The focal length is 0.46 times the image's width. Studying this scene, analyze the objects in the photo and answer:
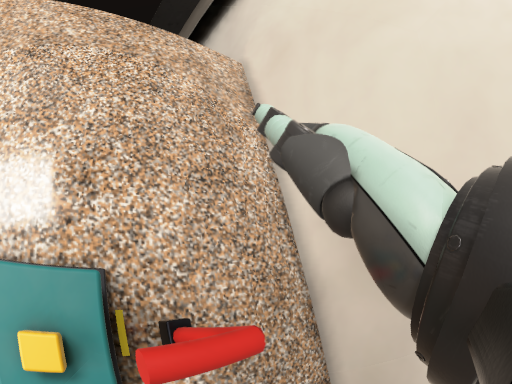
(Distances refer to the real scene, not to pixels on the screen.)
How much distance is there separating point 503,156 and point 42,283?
534 millimetres

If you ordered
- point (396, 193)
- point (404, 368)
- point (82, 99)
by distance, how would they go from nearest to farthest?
point (396, 193) < point (404, 368) < point (82, 99)

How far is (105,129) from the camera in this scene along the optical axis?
0.321 metres

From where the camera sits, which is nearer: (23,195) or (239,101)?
(23,195)

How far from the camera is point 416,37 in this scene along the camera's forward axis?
0.300 meters

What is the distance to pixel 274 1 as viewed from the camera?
2.131 feet

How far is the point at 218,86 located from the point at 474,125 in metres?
0.573

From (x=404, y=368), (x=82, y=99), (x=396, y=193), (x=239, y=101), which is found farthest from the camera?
(x=239, y=101)

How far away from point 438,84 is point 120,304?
0.555 m

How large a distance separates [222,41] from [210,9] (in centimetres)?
54.2

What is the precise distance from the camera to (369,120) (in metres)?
0.380

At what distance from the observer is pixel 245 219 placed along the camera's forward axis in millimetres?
425

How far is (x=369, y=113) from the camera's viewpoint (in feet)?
1.250

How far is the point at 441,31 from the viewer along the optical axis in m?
0.260

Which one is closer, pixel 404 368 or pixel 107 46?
pixel 404 368

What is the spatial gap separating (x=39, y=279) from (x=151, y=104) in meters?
0.370

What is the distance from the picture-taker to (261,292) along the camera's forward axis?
37.0 cm

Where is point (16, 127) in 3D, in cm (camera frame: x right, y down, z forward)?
(-35.3, -9.5, 21.3)

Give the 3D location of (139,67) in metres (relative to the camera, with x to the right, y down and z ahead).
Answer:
(-0.256, -0.273, 0.429)

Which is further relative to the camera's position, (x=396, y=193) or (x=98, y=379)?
(x=98, y=379)

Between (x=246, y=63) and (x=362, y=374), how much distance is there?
2.939 feet

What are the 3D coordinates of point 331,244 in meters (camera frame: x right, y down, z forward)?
(0.139, 0.097, 0.416)

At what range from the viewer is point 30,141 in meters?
0.225
